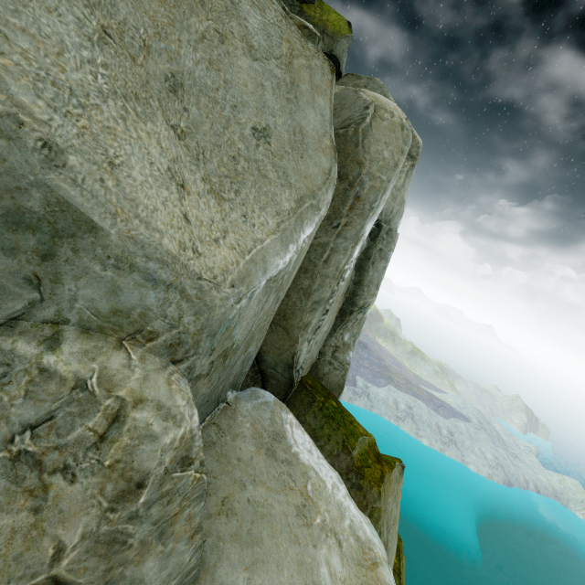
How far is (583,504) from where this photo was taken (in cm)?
4628

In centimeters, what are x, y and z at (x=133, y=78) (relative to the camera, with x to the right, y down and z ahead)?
(-100, -135, 184)

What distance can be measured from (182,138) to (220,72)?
905 millimetres

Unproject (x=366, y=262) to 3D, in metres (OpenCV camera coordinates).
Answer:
(2.04, -0.82, 8.11)

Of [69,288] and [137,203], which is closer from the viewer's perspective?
[69,288]

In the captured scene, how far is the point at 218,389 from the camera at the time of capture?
3.09 metres

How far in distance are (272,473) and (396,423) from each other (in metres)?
49.8

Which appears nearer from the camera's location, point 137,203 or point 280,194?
point 137,203

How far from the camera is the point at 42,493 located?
1.26 m

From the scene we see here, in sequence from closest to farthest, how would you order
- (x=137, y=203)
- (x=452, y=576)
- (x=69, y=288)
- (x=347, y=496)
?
(x=69, y=288) < (x=137, y=203) < (x=347, y=496) < (x=452, y=576)

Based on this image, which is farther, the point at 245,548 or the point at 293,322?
the point at 293,322

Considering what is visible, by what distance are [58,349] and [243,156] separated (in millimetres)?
2068

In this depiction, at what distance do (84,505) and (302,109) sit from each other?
3823 mm

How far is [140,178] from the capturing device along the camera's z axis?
1677 millimetres

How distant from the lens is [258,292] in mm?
2486

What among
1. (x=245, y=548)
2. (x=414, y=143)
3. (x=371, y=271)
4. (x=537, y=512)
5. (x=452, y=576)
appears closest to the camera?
(x=245, y=548)

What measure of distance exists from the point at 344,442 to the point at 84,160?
258 inches

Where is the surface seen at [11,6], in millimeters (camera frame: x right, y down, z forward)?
(-1203, -1223, 1252)

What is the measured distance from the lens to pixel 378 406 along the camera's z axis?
4728 centimetres

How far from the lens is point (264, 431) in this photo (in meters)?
3.41

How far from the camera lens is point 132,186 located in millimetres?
1620

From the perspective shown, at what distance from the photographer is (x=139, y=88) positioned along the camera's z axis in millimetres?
1861

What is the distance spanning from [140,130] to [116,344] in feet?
4.21
